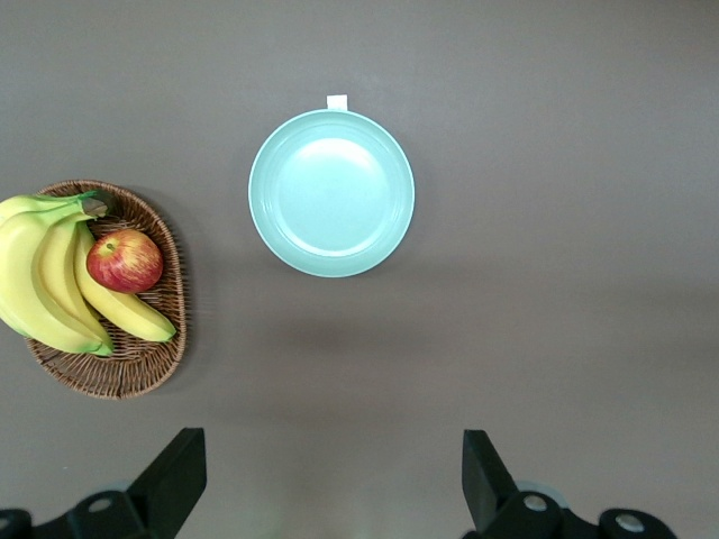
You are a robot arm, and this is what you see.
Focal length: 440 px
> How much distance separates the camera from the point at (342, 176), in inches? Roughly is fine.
About 21 in.
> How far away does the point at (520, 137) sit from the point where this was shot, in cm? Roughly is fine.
53 cm, roughly.
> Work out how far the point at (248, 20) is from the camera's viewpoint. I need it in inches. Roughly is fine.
That's 20 in.
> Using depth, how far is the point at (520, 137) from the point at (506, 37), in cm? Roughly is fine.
It comes to 12 cm.
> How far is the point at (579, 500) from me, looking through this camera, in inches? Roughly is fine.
25 in, roughly.
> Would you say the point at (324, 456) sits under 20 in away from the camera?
no
